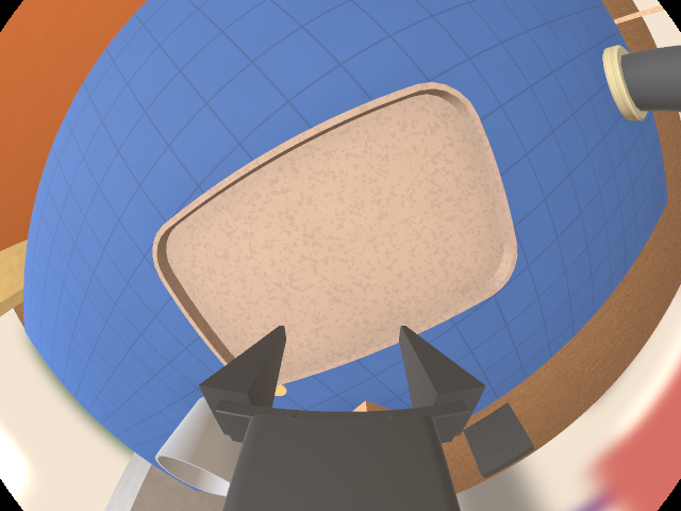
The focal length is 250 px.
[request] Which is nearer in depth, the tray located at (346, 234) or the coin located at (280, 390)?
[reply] tray
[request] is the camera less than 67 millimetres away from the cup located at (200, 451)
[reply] Nope.
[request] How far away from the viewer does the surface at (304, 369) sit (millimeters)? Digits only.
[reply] 182
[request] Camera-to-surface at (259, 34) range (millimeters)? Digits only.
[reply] 116
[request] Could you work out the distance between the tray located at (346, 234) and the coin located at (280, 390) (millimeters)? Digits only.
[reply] 153
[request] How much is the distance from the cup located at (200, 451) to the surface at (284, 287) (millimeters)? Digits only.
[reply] 162
